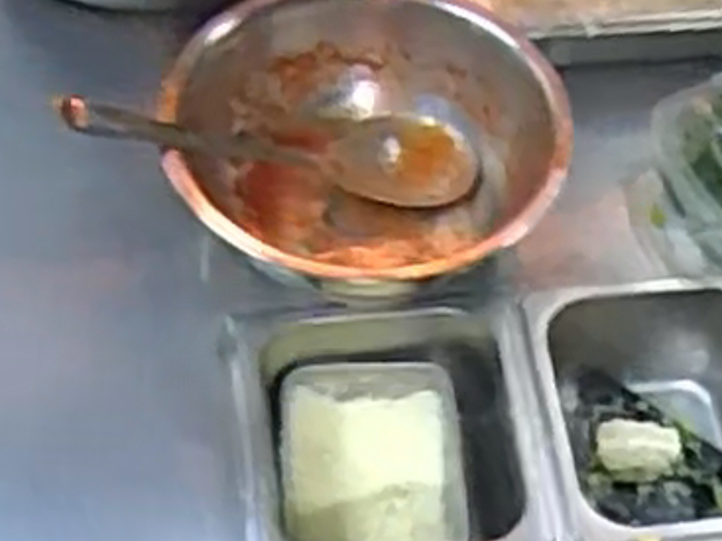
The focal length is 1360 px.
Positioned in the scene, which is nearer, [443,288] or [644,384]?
[443,288]

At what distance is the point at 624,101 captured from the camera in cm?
88.9

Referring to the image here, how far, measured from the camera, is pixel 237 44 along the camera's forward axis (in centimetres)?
84.0

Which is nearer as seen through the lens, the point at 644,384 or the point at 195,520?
the point at 195,520

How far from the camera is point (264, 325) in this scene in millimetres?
827

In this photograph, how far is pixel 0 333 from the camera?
0.853m

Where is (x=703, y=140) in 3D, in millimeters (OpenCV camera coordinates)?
(221, -84, 875)

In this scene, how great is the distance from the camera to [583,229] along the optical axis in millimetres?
856

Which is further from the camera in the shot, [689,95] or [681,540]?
[689,95]

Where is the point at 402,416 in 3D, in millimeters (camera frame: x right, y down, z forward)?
(26, 91, 846)

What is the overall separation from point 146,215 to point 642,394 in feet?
1.116

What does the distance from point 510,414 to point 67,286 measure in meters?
0.288

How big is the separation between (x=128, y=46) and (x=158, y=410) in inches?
12.85

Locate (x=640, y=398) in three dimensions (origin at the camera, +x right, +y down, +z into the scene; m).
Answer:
(0.184, 0.084, 0.889)

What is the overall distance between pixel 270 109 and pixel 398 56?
0.099 metres

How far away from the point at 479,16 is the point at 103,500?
0.378 m

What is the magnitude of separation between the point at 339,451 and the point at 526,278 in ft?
0.518

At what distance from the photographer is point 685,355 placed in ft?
2.850

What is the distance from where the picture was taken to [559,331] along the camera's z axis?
2.835ft

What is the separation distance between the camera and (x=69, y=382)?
0.837 meters

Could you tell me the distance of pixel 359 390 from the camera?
85.0 centimetres
